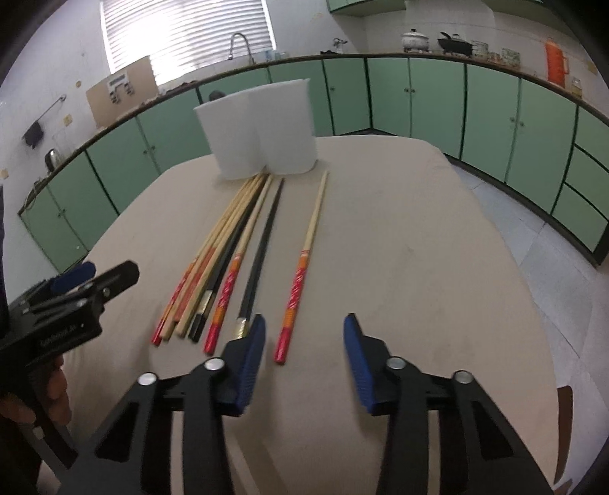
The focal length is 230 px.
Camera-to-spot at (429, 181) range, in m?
0.236 metres
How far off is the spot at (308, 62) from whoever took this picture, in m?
1.264 metres
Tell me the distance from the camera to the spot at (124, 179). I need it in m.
1.189 metres
